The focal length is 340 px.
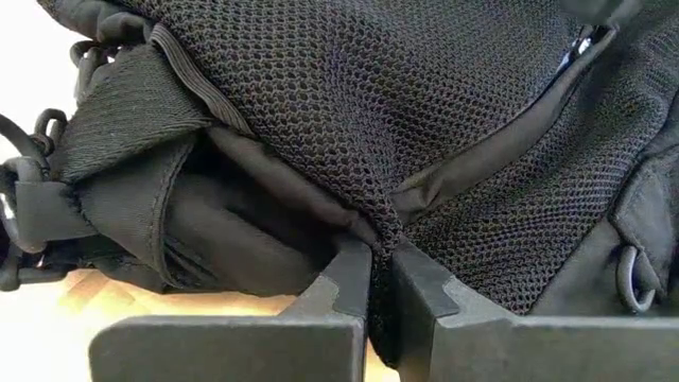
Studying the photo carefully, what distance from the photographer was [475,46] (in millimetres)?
124

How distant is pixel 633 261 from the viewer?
128 millimetres

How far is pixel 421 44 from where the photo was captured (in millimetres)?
114

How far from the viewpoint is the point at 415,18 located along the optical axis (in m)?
0.120

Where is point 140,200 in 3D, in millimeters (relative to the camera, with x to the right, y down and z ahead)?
(-57, 2, 96)

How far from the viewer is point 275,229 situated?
4.09 inches

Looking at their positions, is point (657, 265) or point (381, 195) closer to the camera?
point (381, 195)

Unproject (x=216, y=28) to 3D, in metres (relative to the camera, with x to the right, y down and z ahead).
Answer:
(-0.034, -0.045, 0.093)

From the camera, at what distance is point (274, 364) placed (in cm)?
3.5

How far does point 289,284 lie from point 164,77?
0.070m

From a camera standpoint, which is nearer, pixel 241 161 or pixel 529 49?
pixel 241 161

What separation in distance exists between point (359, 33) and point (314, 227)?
60 mm

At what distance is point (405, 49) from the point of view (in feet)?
0.358

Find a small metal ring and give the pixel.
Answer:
[633,278]

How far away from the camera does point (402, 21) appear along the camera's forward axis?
11.7 cm

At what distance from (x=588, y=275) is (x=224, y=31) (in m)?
0.147

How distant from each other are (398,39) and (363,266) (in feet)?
0.241
